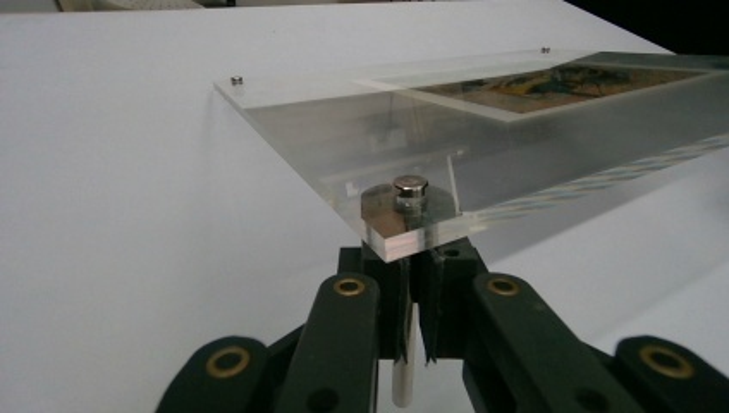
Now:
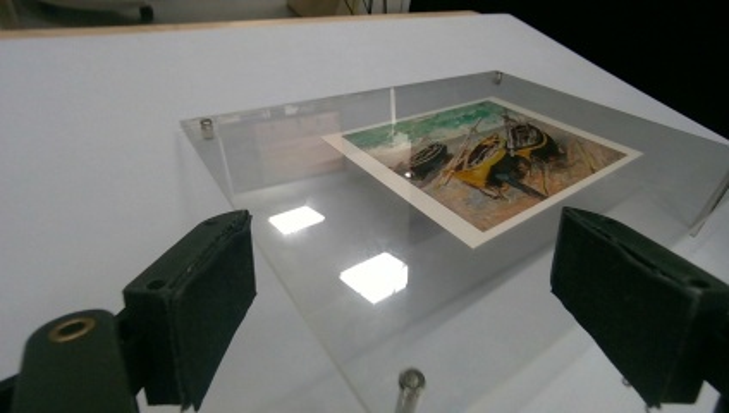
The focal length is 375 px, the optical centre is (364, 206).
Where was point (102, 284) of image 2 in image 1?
[124, 213]
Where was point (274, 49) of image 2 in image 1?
[311, 25]
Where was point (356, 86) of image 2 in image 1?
[391, 58]
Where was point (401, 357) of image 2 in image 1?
hidden
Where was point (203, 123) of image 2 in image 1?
[234, 78]
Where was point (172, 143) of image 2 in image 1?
[205, 99]
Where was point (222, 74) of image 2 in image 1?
[259, 45]
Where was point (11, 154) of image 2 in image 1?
[60, 103]
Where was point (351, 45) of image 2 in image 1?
[388, 23]
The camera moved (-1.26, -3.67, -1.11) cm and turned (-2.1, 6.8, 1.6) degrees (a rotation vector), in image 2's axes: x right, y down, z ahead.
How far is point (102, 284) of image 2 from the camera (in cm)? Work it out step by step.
Same point in image 1: (124, 213)
Lens distortion: small
With the camera's turn undone = (124, 213) rotated by (2.1, -6.8, -1.6) degrees = (56, 207)
Shift in y = 207 - 284 = -77 px
Pixels from centre = 207 - 206 = 1 px
Depth = (focal length * move down - pixels from centre * move ahead) / shift = (375 * (-3.67) - 1 * (-1.11)) / (-77) = (-1376.25 - (-1.11)) / (-77) = -1375.14 / (-77) = 17.9 cm
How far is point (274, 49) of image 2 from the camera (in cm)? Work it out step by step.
Same point in image 1: (311, 25)
Lens distortion: small
With the camera's turn undone = (311, 25) rotated by (2.1, -6.8, -1.6) degrees = (258, 5)
Shift in y = 5 - 49 = -44 px
Pixels from centre = 5 - 206 = -201 px
Depth = (focal length * move down - pixels from centre * move ahead) / shift = (375 * (-3.67) - (-201) * (-1.11)) / (-44) = (-1376.25 - 223.11) / (-44) = -1599.36 / (-44) = 36.3 cm
